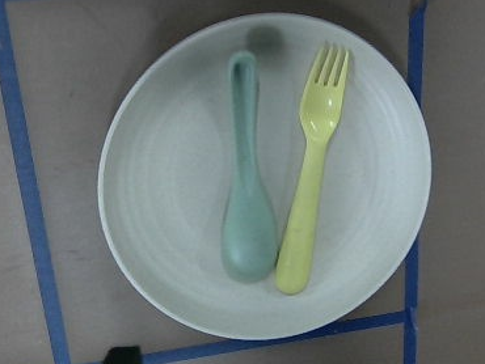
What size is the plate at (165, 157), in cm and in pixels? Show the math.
Real span ≈ 20.3 cm
Edges: (113, 252), (415, 102)
Apparent span = sqrt((415 - 113)^2 + (252 - 102)^2) = 337 px
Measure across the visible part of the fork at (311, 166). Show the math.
Real span ≈ 16.2 cm
Edges: (290, 294), (331, 45)
Apparent span = sqrt((331 - 290)^2 + (294 - 45)^2) = 252 px
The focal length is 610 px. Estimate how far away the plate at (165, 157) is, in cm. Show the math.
Depth = focal length * real span / apparent span = 610 * 20.3 / 337 = 36.7 cm
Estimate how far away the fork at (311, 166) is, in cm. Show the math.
Depth = focal length * real span / apparent span = 610 * 16.2 / 252 = 39.2 cm
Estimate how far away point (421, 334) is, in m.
0.450
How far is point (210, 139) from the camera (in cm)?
36.8
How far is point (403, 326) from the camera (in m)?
0.444
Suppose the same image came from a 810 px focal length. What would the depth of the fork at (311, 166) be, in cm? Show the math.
Depth = focal length * real span / apparent span = 810 * 16.2 / 252 = 52.1 cm
